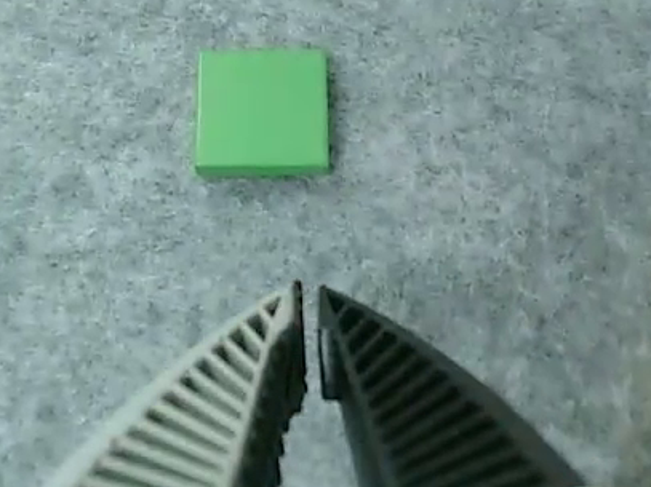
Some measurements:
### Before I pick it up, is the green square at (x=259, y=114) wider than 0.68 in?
yes

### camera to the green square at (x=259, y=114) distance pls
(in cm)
It's 19.1 cm away.

